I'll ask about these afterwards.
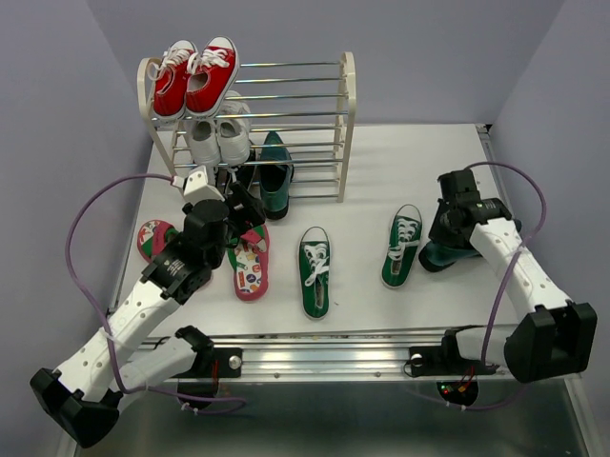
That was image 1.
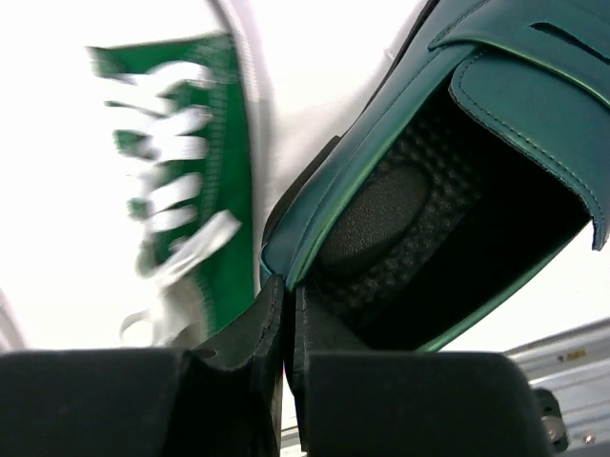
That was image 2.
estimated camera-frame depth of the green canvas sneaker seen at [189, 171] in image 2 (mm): 196
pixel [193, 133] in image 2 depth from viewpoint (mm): 193
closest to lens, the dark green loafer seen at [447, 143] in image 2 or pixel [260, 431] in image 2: pixel [260, 431] in image 2
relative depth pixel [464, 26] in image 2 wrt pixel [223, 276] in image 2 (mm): -101
